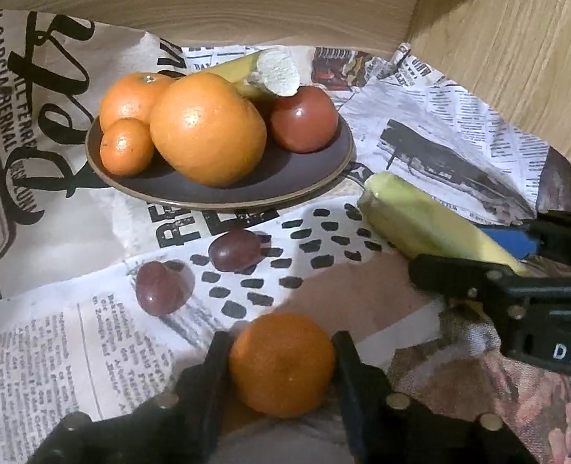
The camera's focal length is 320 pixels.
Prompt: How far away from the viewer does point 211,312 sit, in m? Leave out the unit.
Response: 0.135

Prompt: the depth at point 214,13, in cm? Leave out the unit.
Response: 29.2

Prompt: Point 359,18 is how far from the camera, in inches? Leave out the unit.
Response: 14.3

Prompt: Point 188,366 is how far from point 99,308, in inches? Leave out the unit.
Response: 2.1

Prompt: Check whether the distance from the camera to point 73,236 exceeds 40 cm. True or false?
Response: False.

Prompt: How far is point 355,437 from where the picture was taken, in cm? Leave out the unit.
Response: 6.9

